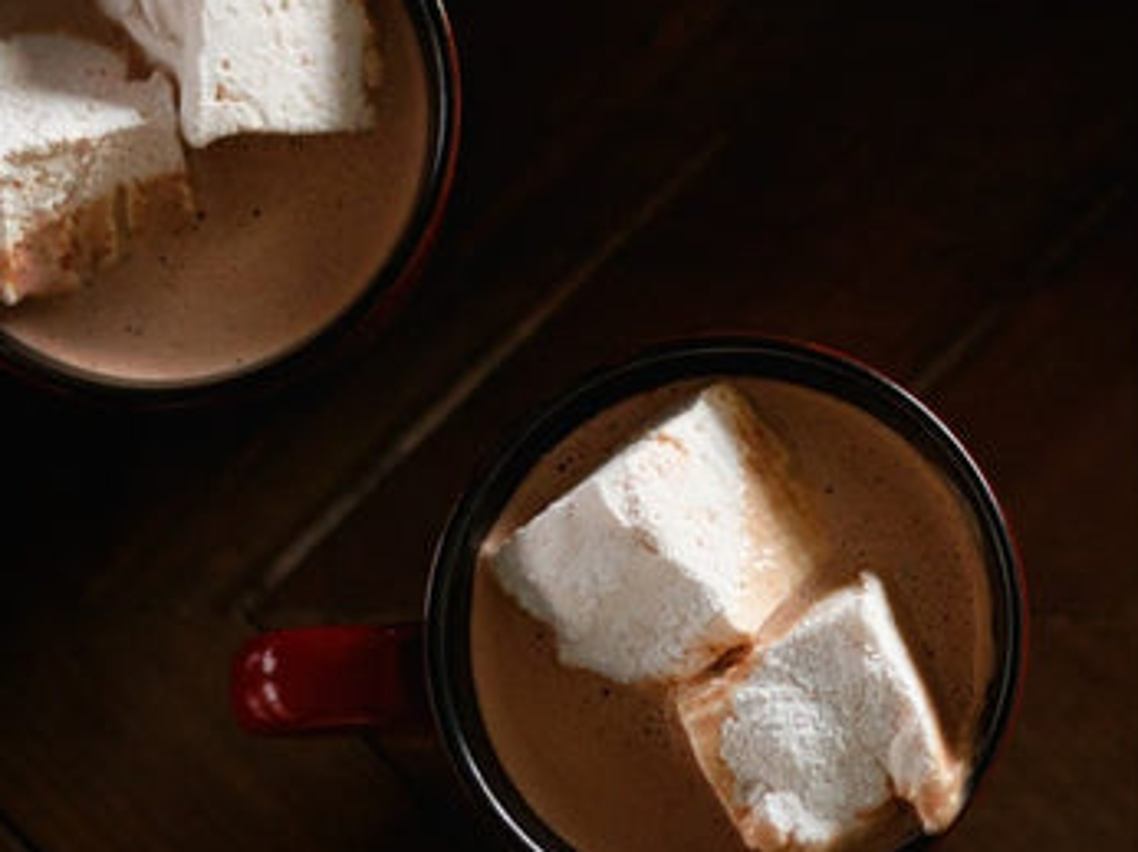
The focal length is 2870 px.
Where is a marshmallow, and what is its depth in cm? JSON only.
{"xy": [666, 547], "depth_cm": 41.4}
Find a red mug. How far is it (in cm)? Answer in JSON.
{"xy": [448, 652], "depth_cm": 42.5}
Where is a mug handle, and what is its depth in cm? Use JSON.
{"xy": [333, 679], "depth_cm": 42.6}
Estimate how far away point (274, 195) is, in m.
0.438
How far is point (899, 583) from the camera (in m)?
0.427
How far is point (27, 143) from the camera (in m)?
0.422
